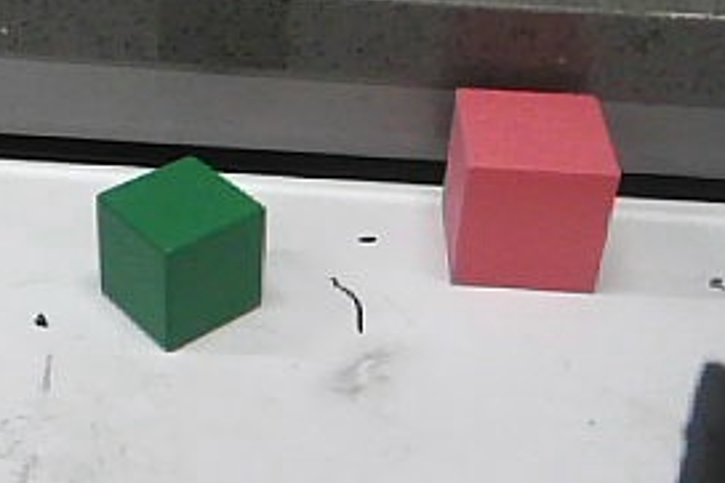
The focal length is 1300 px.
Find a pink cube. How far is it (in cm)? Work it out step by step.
Position in the image: (534, 164)
Endpoints: (524, 285), (538, 93)
Size in pixels = sqrt((538 - 524)^2 + (285 - 93)^2) = 193 px
Actual size: about 8.0 cm
Depth = focal length * actual size / size in pixels = 1300 * 8.0 / 193 = 53.9 cm
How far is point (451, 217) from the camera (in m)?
0.545
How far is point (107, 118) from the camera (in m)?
0.598
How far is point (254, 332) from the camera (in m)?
0.511
